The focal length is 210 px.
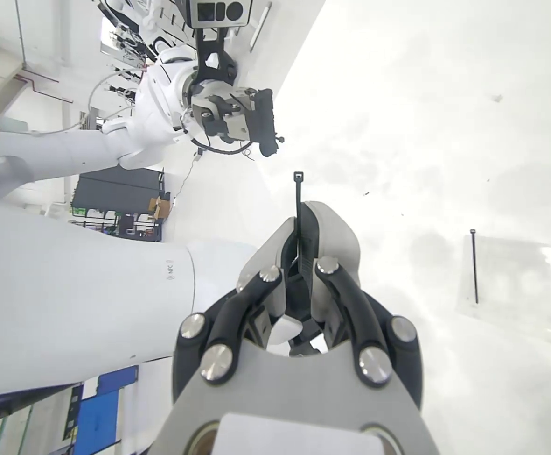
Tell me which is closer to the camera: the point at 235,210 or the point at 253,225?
the point at 253,225

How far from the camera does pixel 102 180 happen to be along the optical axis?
171.41 inches

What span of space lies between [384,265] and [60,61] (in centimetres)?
796.2

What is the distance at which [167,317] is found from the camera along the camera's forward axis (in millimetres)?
382

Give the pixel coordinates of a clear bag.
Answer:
[513,274]

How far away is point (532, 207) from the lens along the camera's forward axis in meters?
0.204

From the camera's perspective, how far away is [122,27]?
213.4 cm

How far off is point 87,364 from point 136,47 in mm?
6477

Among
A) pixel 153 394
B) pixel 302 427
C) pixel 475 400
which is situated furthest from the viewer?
pixel 153 394

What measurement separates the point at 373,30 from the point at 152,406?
212.06 inches

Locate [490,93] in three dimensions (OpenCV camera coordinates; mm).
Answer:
(286, -179, 236)

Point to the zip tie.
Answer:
(298, 200)

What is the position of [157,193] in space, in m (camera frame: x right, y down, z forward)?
(-2.570, -0.779, 4.891)

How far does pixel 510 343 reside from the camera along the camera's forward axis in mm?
215

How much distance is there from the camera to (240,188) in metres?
2.339

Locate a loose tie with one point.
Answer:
(473, 265)

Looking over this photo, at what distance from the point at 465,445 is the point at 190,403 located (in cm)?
38.1

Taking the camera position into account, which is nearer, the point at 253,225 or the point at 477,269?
the point at 477,269

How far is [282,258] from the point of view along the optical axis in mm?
97

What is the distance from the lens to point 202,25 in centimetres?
21.1
